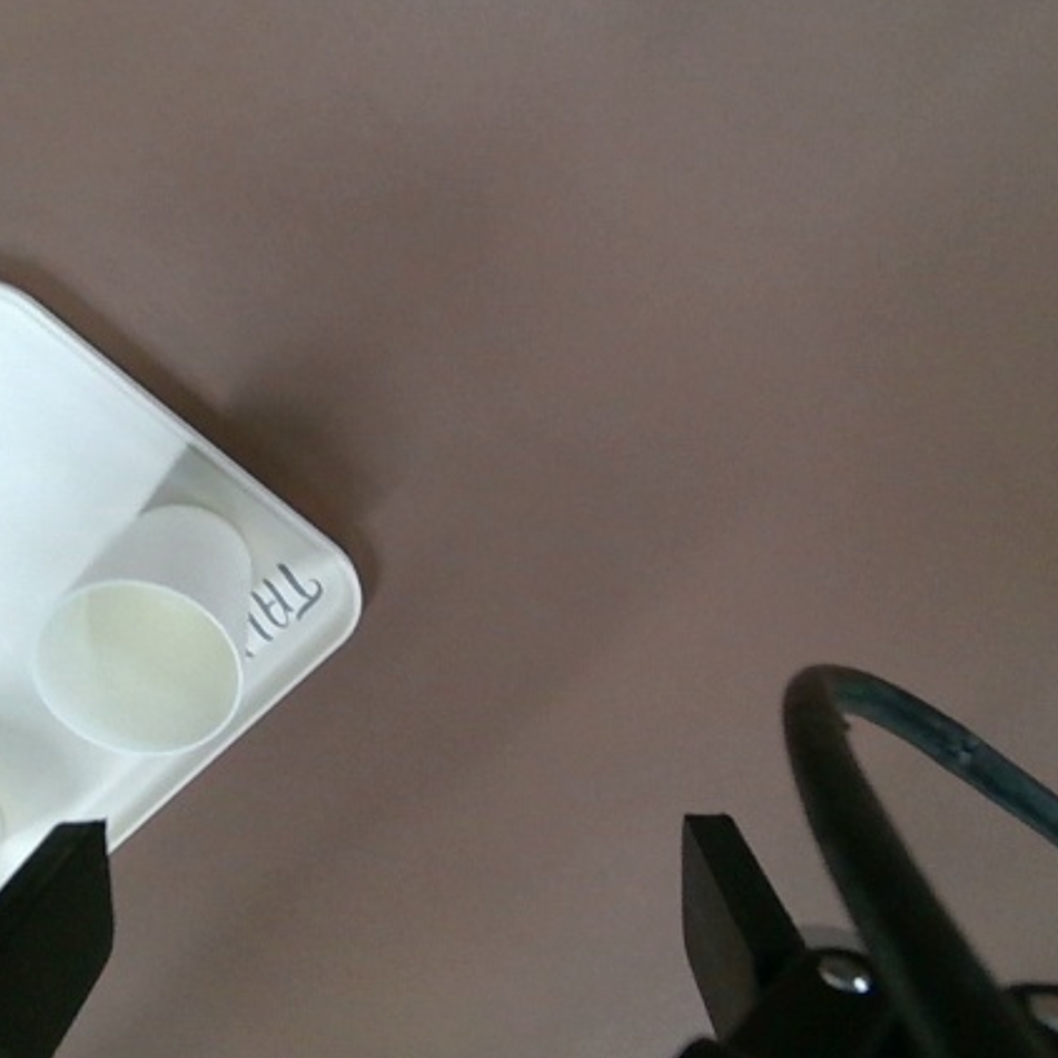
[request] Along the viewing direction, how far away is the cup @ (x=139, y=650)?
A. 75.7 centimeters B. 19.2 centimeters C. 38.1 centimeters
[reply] C
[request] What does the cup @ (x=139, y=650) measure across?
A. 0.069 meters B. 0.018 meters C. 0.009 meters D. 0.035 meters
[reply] A
